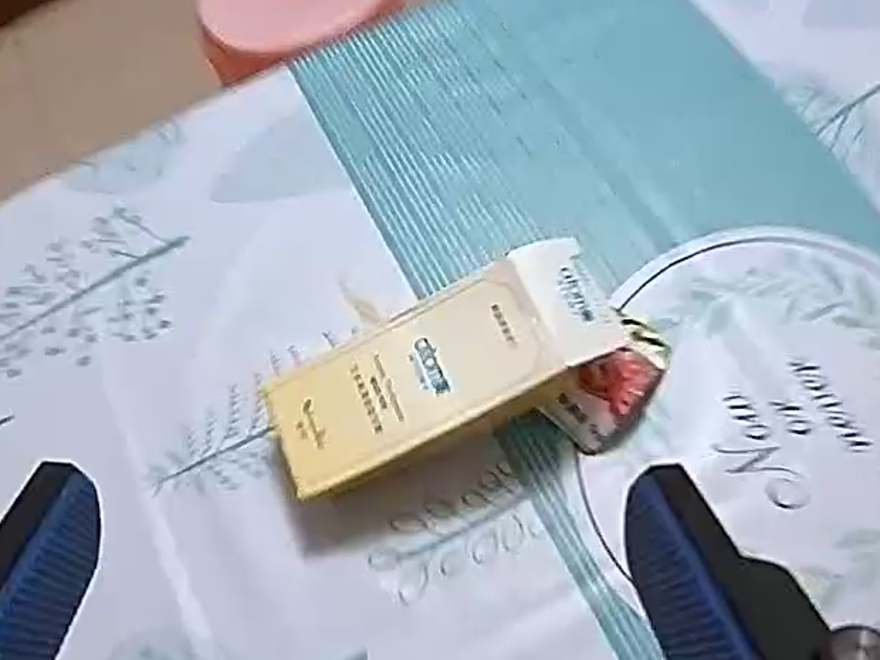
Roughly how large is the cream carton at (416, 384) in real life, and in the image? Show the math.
Physical size ≈ 15.3 cm
Opposite edges: (284, 455), (596, 289)
Size in the image = sqrt((596 - 284)^2 + (455 - 289)^2) = 353 px
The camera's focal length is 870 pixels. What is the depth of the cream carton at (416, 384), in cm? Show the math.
Depth = focal length * physical size / size in the image = 870 * 15.3 / 353 = 37.7 cm
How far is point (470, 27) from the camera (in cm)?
54.4
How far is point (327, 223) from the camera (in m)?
0.481
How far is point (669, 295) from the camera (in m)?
0.427
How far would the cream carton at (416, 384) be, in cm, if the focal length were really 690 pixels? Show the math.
Depth = focal length * physical size / size in the image = 690 * 15.3 / 353 = 29.9 cm
